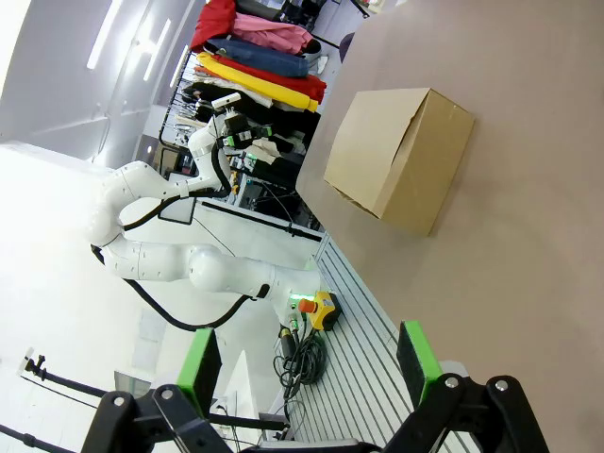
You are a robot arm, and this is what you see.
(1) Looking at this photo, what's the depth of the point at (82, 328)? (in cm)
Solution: 152.3 centimeters
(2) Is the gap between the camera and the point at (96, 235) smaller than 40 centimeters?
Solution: no
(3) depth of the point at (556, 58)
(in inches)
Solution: 11.0 inches
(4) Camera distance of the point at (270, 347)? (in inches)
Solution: 50.5 inches
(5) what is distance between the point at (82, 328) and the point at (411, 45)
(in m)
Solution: 1.899 meters
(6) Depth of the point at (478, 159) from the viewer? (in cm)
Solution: 39.0 centimeters
